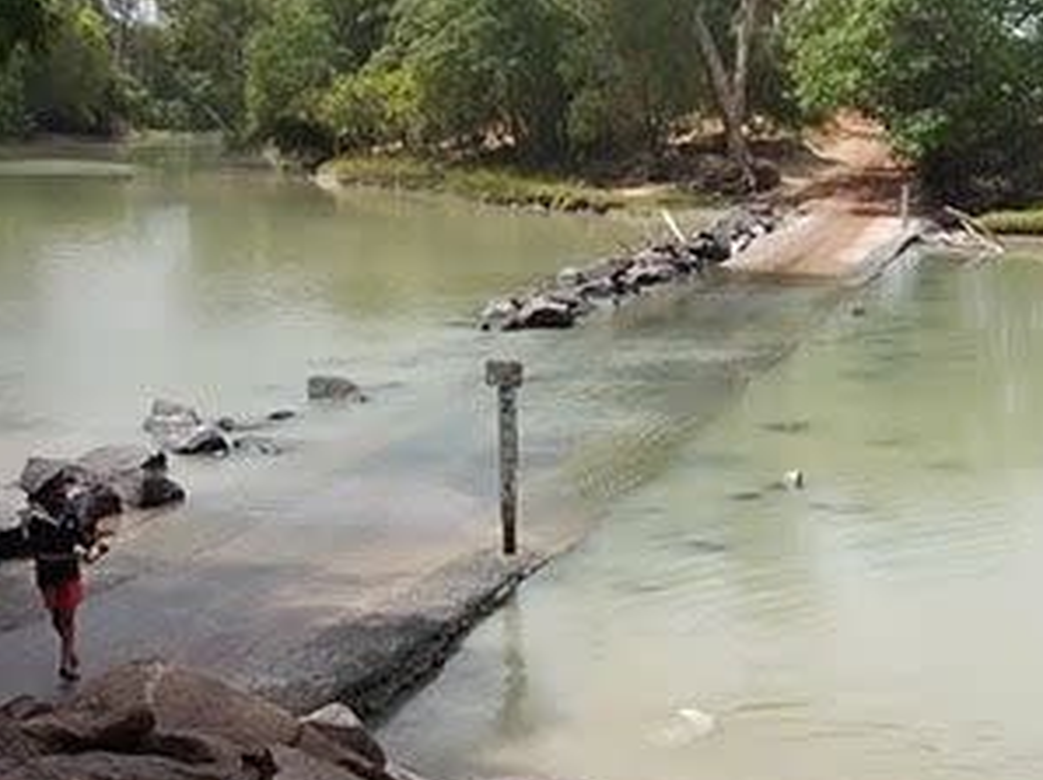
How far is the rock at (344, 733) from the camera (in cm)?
878.9
